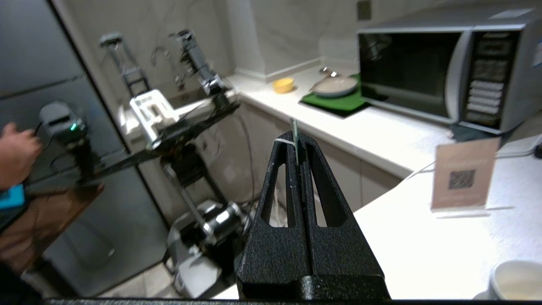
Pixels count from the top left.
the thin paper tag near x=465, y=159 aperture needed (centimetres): 9.9
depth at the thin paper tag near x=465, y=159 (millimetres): 487
